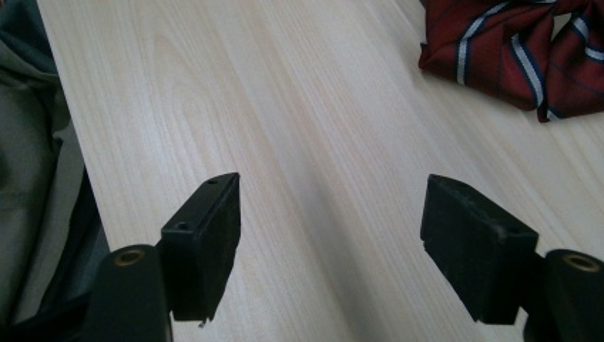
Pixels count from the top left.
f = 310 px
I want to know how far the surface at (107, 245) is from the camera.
25 centimeters
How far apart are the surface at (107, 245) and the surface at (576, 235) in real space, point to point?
32 centimeters
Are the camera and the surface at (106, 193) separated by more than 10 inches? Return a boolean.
false
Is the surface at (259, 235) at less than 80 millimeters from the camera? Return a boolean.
false
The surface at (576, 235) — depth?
16 centimeters
